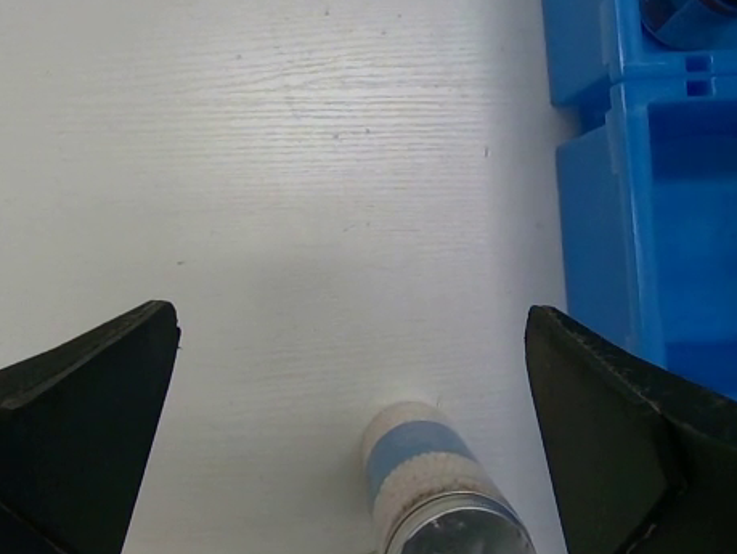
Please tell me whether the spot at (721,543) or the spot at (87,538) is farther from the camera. The spot at (87,538)
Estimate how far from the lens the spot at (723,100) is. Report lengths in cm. 27.5 centimetres
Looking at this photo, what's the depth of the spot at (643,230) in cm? 27.1 centimetres
